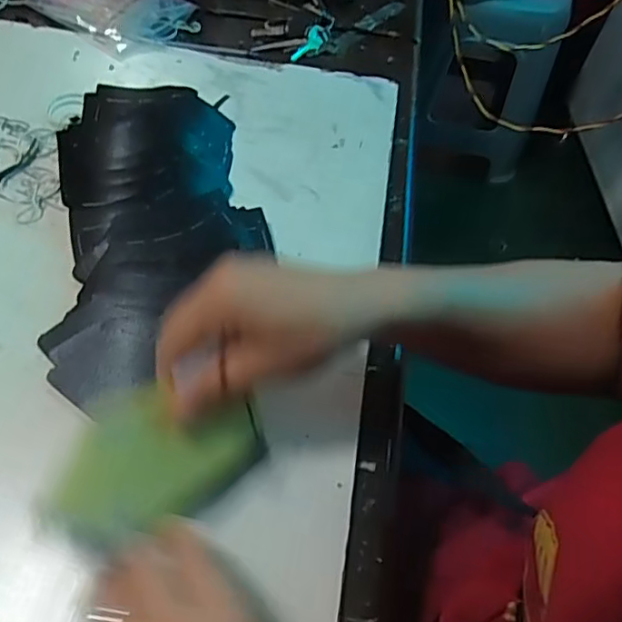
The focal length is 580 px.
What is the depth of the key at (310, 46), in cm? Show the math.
Opposite edges: (319, 25), (293, 63)
Real size ≈ 5.3 cm
Size in the image = √((319 − 293)² + (63 − 25)²) = 46 px
Depth = focal length × real size / size in the image = 580 × 5.3 / 46 = 66.8 cm
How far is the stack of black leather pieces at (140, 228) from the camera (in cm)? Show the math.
Opposite edges: (98, 84), (98, 403)
Real size ≈ 25.0 cm
Size in the image = 403 − 84 = 319 px
Depth = focal length × real size / size in the image = 580 × 25.0 / 319 = 45.5 cm
